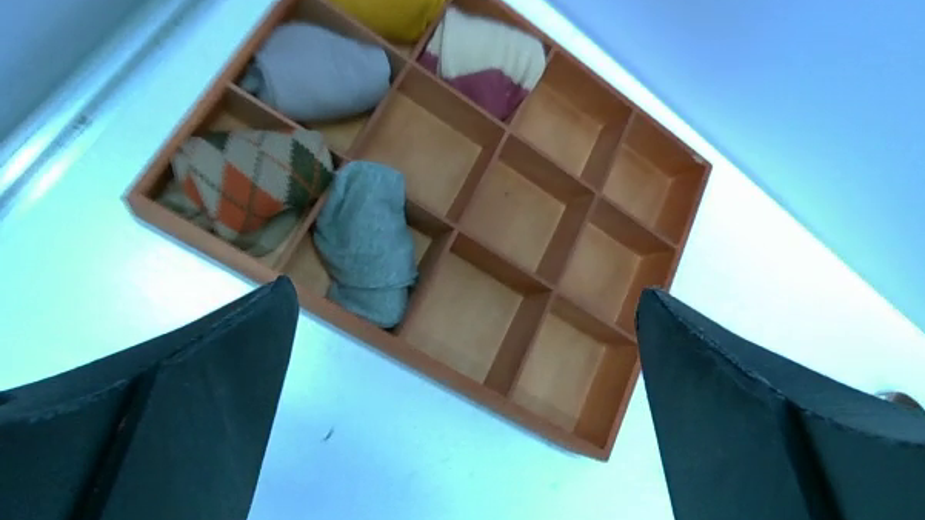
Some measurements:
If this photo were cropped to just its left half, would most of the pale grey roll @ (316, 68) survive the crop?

yes

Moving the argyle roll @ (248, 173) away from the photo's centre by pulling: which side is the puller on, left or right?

left

